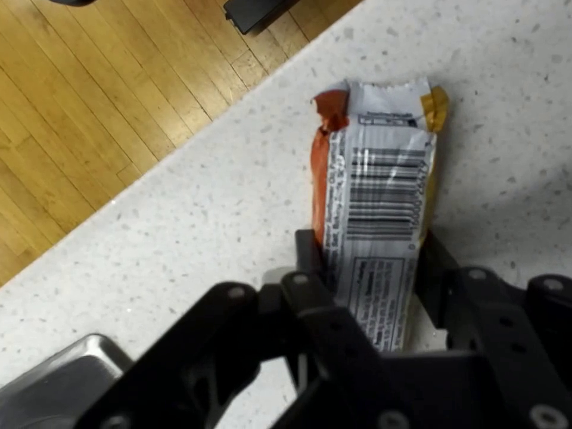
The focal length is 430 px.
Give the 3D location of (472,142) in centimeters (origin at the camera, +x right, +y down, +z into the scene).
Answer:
(6.9, -2.7, 16.1)

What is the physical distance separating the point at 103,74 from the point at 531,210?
3.571ft

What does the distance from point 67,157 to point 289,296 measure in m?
1.172

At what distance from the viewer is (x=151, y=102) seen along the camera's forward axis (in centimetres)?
105.9

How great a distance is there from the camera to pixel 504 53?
15.0 cm

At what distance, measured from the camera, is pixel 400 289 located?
0.520 ft

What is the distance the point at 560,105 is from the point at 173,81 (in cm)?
99.7

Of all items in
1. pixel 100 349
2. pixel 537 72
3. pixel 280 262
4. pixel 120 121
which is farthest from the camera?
pixel 120 121

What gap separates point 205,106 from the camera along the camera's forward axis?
104.9 cm

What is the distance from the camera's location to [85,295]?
20.3cm

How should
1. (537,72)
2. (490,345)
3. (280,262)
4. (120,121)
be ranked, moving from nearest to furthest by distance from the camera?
(490,345)
(537,72)
(280,262)
(120,121)

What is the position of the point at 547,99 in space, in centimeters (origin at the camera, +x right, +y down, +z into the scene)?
(9.2, -4.1, 15.3)

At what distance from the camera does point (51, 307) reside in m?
0.208

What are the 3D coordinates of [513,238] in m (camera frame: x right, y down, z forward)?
(0.089, 0.009, 0.170)

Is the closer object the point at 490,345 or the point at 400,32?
the point at 490,345

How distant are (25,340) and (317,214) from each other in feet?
0.539

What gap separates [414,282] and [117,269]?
0.129m

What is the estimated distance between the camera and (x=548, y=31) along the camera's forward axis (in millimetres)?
147

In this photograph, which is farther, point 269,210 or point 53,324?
point 53,324

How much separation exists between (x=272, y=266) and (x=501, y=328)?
106mm

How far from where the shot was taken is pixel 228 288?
0.405ft

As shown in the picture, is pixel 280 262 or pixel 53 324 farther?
pixel 53 324

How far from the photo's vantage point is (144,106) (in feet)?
3.495
